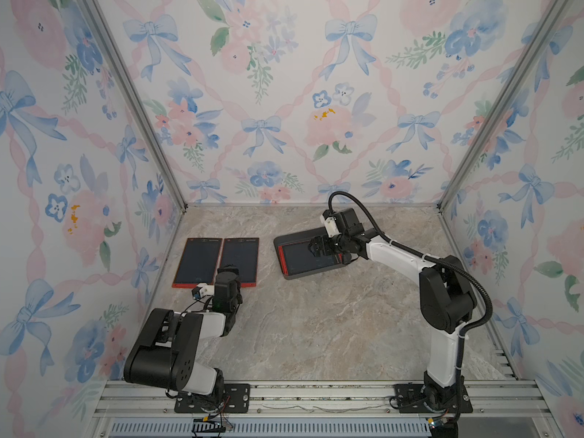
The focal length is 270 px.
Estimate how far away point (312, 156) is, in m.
1.081
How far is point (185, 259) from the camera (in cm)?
105.2
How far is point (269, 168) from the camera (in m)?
1.122
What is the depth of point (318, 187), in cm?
119.3
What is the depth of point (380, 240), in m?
0.676
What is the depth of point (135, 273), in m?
0.922
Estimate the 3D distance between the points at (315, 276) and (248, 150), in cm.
54.5
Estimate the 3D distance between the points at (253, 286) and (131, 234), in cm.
43.6
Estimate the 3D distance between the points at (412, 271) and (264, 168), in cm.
74.7
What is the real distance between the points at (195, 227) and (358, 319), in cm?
74.9
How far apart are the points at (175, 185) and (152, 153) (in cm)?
18.1
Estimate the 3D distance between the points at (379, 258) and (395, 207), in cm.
63.2
